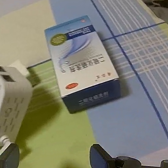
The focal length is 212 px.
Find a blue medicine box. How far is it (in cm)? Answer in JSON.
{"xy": [83, 69], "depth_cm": 23.1}
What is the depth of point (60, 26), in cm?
27.9
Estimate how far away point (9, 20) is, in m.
0.399
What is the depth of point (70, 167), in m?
0.217
